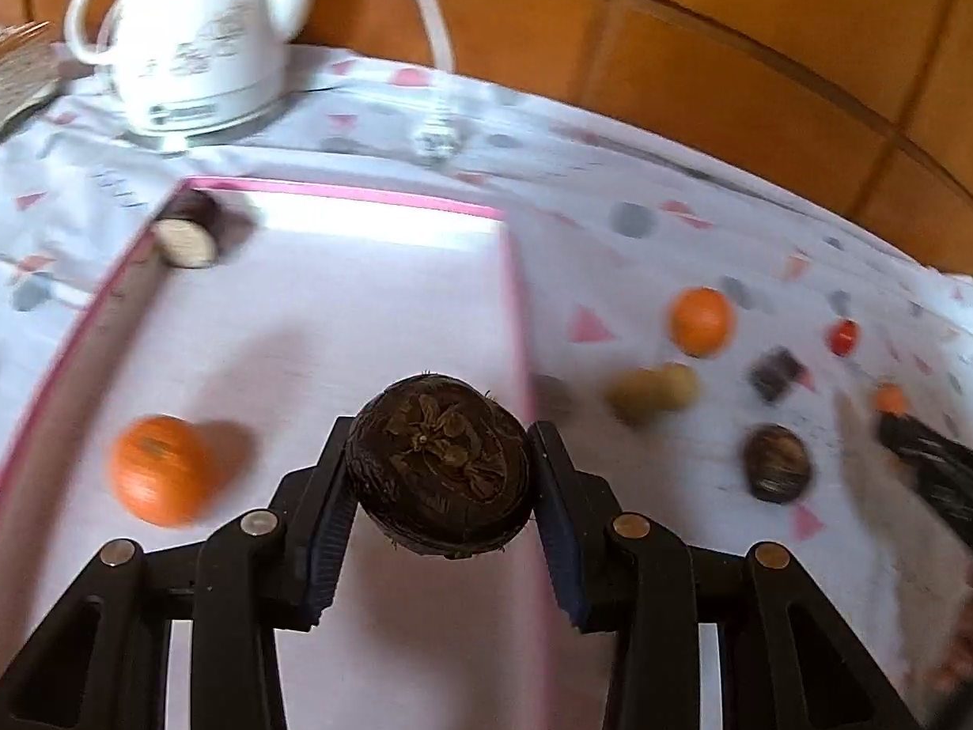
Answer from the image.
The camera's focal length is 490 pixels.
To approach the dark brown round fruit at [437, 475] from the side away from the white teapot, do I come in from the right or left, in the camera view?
Right.
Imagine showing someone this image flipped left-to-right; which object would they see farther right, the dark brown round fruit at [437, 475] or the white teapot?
The white teapot.
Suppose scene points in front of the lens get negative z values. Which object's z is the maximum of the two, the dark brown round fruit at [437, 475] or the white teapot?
The dark brown round fruit.
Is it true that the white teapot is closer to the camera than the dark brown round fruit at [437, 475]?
No.
